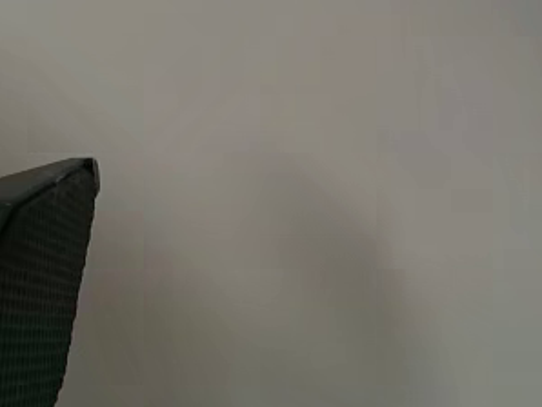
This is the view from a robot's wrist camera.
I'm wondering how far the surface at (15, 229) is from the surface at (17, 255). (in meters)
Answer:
0.003m.
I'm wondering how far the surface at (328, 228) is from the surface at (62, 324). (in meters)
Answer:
0.084m.
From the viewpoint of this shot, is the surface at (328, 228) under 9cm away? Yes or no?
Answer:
No.
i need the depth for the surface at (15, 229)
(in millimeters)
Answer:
74mm.
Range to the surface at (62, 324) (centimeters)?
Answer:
8.9cm.
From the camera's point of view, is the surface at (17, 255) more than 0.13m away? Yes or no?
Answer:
No.
